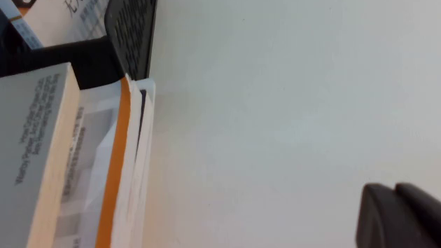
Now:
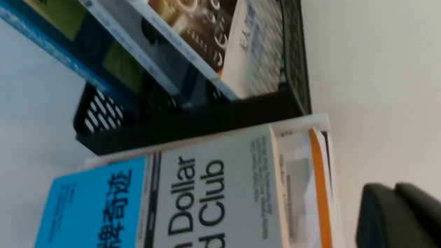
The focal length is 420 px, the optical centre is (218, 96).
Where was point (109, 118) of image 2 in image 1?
out of view
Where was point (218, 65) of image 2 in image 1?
[23, 2]
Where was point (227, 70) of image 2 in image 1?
[36, 15]
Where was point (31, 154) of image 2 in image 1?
out of view
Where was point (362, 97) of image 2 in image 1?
[201, 83]
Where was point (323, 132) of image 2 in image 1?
[141, 90]
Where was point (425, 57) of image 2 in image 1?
[267, 51]
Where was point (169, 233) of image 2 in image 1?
out of view
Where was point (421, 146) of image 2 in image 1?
[253, 129]
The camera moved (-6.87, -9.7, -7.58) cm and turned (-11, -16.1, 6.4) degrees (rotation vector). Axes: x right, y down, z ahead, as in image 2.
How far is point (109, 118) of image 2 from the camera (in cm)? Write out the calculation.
Match in image 1: out of view, so can't triangulate
Estimated depth ≈ 53.6 cm
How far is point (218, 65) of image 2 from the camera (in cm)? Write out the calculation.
Match in image 1: (23, 2)
Lens distortion: small
Corrected for the turn = (23, 2) rotated by (11, 16.1, -6.4) degrees = (133, -59)
Shift in y = -59 − 65 = -124 px
Pixels from centre = -59 − 96 = -155 px
Depth = (focal length × move down − pixels from centre × move ahead) ÷ shift = (420 × (-9.7) − (-155) × (-7.58)) ÷ (-124) = (-4074 − 1174.9) ÷ (-124) = -5248.9 ÷ (-124) = 42.3 cm
